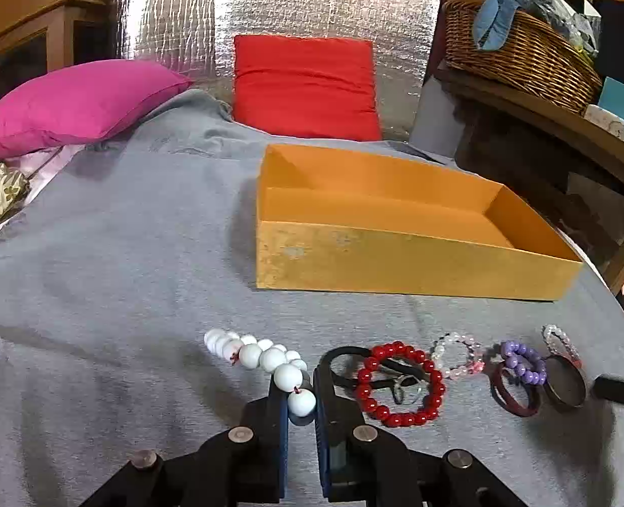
Where along the depth axis is the pink cushion seen at x=79, y=100, counting from the camera?
(A) 541 mm
(B) 932 mm
(C) 314 mm
Answer: C
farther from camera: the orange box seen at x=397, y=262 than the red cushion seen at x=306, y=85?
(A) Yes
(B) No
Answer: B
what is distance of the spot at x=243, y=489 to the camera
(A) 88 mm
(B) 55 mm
Answer: B
Can you tell how far the grey cloth seen at x=95, y=277 is from the camera?
(A) 93 mm
(B) 368 mm
(C) 147 mm
(D) 232 mm
Answer: D
Tell me by how much the spot at x=494, y=346 is farther from the camera than the spot at x=373, y=357.
(A) 41 mm
(B) 58 mm
Answer: A
What's the depth to the spot at x=147, y=358?
(A) 107 mm
(B) 180 mm
Answer: B
At what distance from the camera does the spot at x=75, y=343 appear?
(A) 175 mm
(B) 80 mm
Answer: A
In the actual world, the orange box seen at x=397, y=262 is how far from the red cushion seen at x=306, y=85?
(A) 1264 mm
(B) 691 mm
Answer: B
